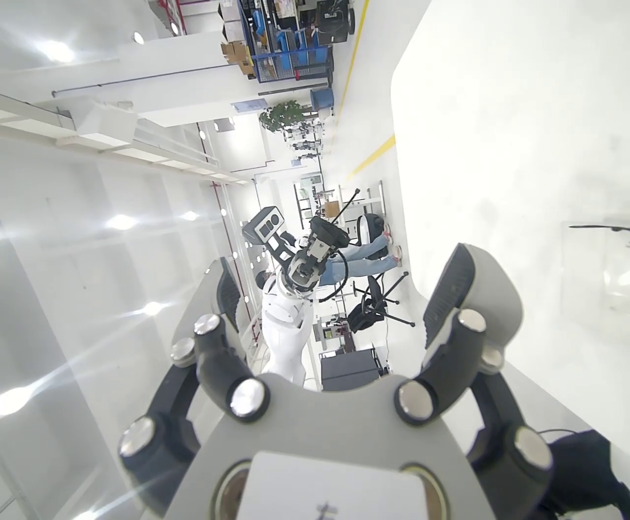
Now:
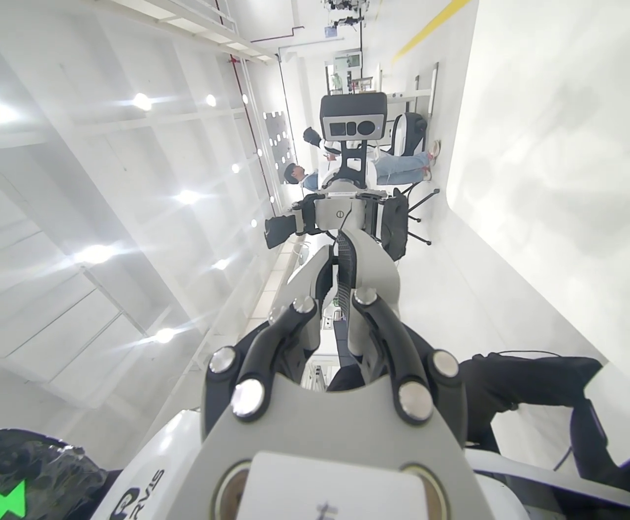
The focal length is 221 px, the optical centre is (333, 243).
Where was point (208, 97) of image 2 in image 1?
[188, 213]
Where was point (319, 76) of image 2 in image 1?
[289, 191]
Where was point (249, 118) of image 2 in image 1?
[226, 226]
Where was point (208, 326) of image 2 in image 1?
hidden
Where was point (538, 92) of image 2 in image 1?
[452, 217]
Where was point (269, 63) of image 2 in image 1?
[246, 185]
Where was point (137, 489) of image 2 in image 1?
out of view
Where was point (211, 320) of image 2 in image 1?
hidden
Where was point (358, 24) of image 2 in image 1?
[316, 157]
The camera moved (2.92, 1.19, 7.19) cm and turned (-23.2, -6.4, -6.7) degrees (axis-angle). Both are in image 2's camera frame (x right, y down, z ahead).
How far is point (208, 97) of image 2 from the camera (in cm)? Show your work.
Same point in image 1: (188, 213)
Lens distortion: small
Without the rotation = (188, 213) rotated by (23.2, 6.4, 6.7) degrees = (211, 98)
Shift in x = 211 - 208 = 3 px, too small to triangulate
Depth by eye ~ 479.9 cm
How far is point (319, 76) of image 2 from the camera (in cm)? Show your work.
Same point in image 1: (289, 191)
Lens distortion: small
Without the rotation = (289, 191) rotated by (23.2, 6.4, 6.7) degrees = (321, 77)
Shift in x = 321 - 319 = 2 px, too small to triangulate
Depth by eye ~ 555.2 cm
